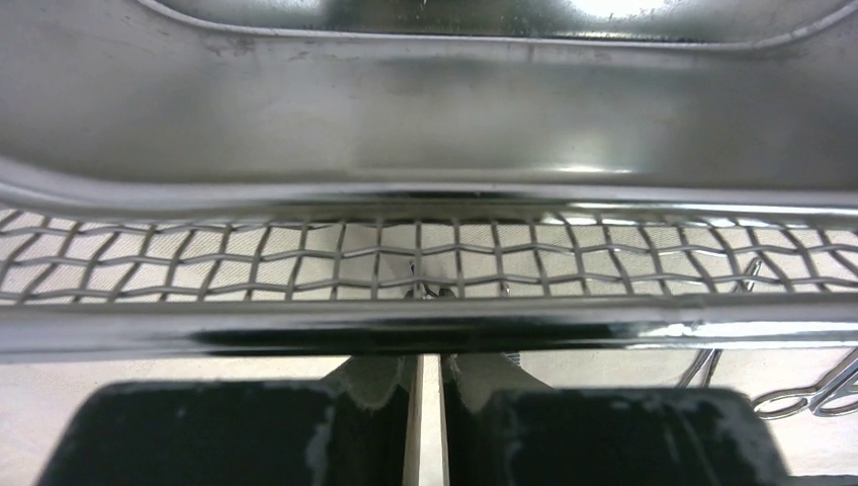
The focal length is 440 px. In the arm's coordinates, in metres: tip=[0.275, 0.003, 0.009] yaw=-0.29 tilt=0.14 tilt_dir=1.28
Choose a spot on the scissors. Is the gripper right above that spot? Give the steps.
Scissors: pixel (835, 387)
Spot straight below the gripper: (430, 299)
Offset right in the image ≈ 0.184 m
Offset up in the image ≈ -0.068 m
Image right, in the arm's axes = (cos(yaw), sin(yaw)) = (cos(-0.29), sin(-0.29)) = (0.958, -0.286)
Image up, in the arm's axes = (-sin(yaw), cos(yaw)) = (0.286, 0.958)
Move = offset right · image right + offset up · image up = 0.184 · (0.958, -0.286) + (-0.068) · (0.286, 0.958) = (0.157, -0.118) m
New position = tip + move = (0.275, 0.003) + (0.157, -0.118) = (0.432, -0.115) m
Length of the move = √(0.157² + (-0.118)²) = 0.196 m
Lined up (within 0.02 m)? 0.196 ≥ 0.02, so no
